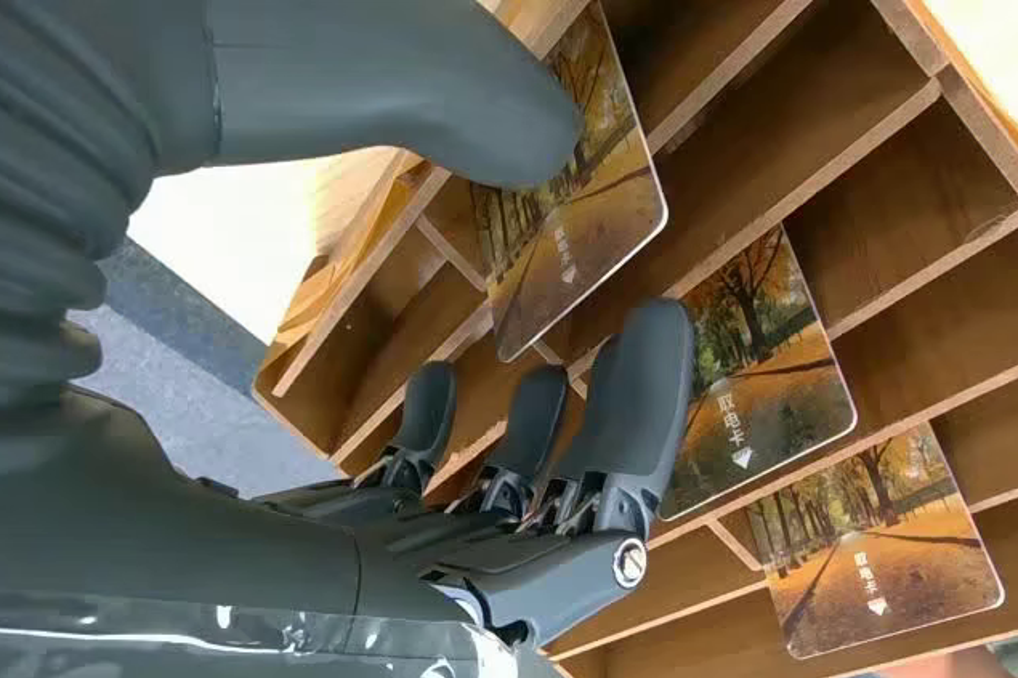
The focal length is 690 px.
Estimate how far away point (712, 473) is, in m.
0.153
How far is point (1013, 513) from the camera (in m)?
0.180
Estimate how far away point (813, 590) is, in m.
0.174
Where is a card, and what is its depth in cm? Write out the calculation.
Location: (880, 569)
Edges: (773, 595), (967, 512)
Span in pixels = √((967 - 773)² + (595 - 512)²) = 211 px
Physical span ≈ 5.2 cm
Depth = focal length × physical span / span in pixels = 690 × 5.2 / 211 = 17.0 cm
